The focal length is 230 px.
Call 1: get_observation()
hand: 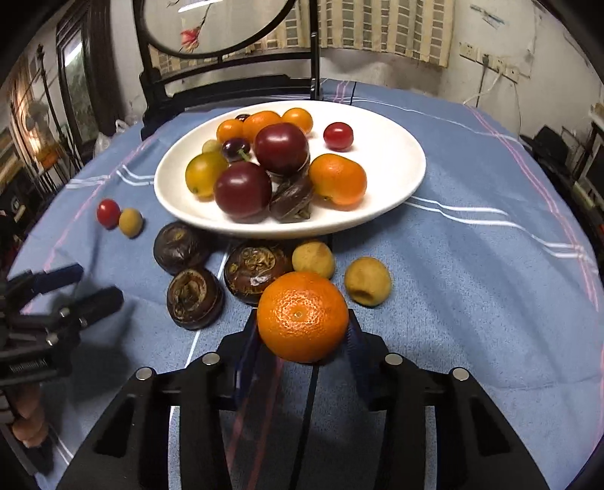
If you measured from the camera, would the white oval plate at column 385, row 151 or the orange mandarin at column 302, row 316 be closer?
the orange mandarin
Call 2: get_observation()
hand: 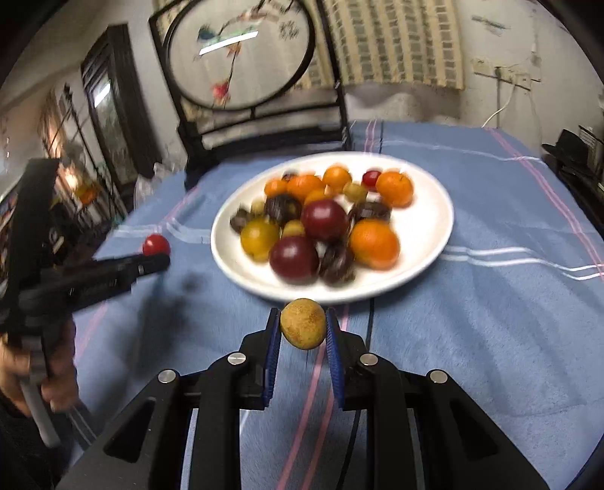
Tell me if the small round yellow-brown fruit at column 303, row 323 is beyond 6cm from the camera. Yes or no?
yes
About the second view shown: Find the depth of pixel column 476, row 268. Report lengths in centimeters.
17.1cm
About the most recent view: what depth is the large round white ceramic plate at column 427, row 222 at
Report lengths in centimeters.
20.6cm
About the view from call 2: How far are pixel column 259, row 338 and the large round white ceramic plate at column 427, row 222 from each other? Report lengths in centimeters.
19.4cm
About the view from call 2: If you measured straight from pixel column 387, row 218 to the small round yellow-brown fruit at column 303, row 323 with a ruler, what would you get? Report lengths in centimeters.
15.2cm
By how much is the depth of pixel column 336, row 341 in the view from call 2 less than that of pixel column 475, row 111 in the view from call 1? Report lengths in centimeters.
29.5cm
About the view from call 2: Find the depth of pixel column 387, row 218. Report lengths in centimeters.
21.4cm
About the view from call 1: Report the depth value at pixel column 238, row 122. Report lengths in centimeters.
22.2cm
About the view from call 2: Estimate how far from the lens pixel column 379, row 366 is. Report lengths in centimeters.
7.2cm
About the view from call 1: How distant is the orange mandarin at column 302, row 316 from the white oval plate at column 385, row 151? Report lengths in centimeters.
19.6cm
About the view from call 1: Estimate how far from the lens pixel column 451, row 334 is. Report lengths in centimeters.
11.0cm
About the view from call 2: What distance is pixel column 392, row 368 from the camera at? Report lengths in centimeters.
7.1cm
